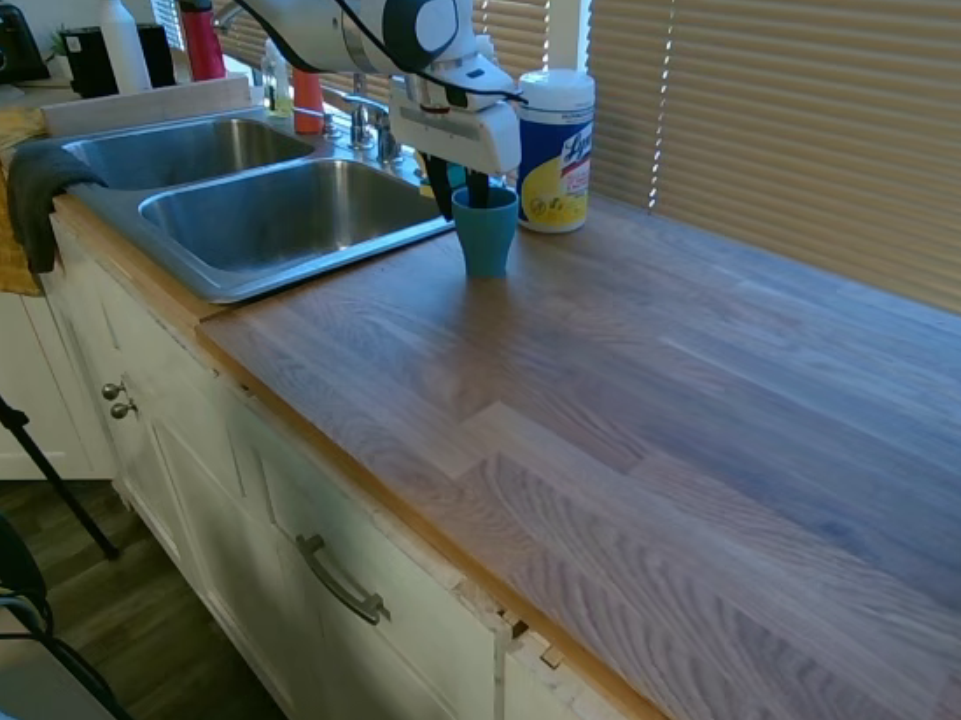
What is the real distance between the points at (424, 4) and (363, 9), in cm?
5.6
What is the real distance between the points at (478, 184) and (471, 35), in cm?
16.3
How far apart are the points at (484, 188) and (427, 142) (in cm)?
8.8
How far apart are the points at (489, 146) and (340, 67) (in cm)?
17.2
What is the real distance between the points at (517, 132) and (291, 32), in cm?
24.8
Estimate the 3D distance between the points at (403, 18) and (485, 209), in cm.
27.4
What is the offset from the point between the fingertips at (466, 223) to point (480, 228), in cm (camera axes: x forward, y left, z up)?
-2.8, -1.9, -1.1
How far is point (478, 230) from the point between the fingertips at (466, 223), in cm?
3.6
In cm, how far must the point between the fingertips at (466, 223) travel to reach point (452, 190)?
4.6
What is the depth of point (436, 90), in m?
0.74
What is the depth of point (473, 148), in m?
0.78
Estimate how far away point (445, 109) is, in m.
0.77
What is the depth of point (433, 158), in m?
0.86
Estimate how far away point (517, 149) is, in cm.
76.5
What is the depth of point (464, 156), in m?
0.80
